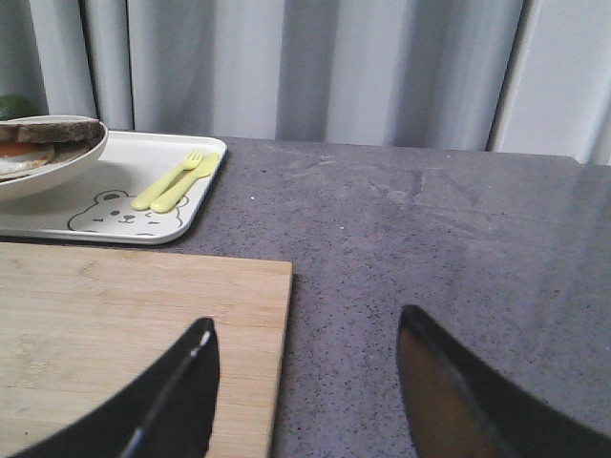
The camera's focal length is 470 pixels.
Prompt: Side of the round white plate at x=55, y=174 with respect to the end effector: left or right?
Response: Left.

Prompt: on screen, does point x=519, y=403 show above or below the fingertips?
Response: Below.

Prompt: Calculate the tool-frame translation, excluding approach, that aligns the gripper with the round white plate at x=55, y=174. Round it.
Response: 9 inches to the left, 2 inches down.

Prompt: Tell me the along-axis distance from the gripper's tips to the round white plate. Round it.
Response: 13 inches.

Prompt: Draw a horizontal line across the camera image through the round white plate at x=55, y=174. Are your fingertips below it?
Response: Yes.

